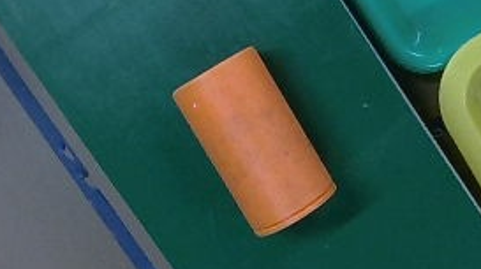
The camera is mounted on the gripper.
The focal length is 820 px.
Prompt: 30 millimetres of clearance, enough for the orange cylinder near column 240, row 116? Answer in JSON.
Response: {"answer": false}

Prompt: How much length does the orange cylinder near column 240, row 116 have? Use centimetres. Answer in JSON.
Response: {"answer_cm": 8.1}

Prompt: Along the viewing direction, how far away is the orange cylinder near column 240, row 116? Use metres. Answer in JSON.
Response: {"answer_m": 0.378}

